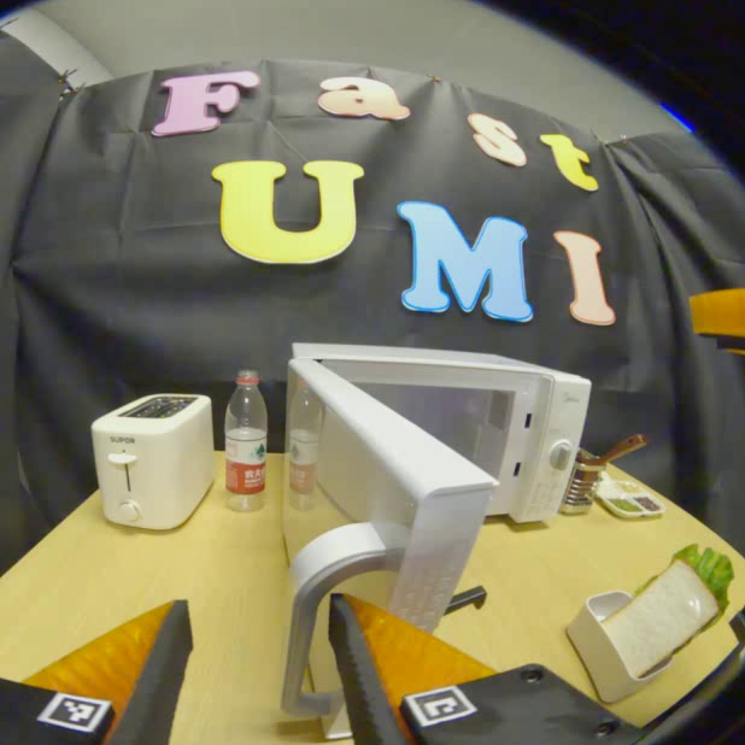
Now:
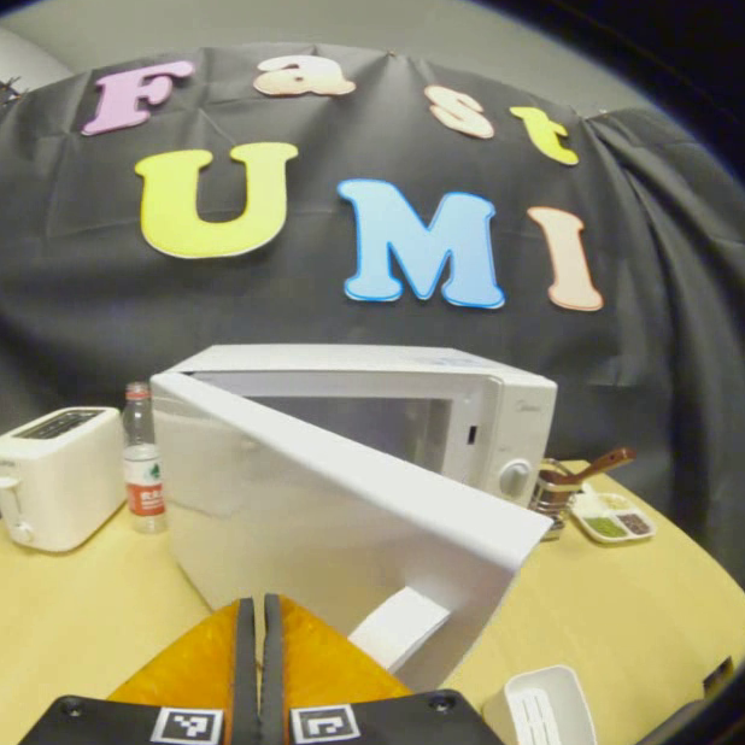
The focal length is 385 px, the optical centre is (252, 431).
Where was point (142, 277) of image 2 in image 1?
[217, 278]
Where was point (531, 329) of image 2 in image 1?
[554, 340]
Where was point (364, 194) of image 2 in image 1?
[420, 215]
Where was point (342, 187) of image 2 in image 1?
[401, 207]
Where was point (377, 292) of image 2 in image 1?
[429, 303]
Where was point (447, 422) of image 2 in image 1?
[510, 409]
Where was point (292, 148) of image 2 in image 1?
[359, 169]
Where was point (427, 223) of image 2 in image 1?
[471, 244]
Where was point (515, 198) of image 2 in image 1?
[543, 222]
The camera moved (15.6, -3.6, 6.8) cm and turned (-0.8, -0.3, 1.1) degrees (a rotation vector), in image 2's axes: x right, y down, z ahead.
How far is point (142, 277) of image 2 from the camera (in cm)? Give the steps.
Same point in image 1: (217, 278)
Lens distortion: too large to triangulate
Estimated depth ~ 71.5 cm
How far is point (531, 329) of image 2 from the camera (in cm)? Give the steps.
Same point in image 1: (554, 340)
Lens distortion: too large to triangulate
Estimated depth ~ 69.0 cm
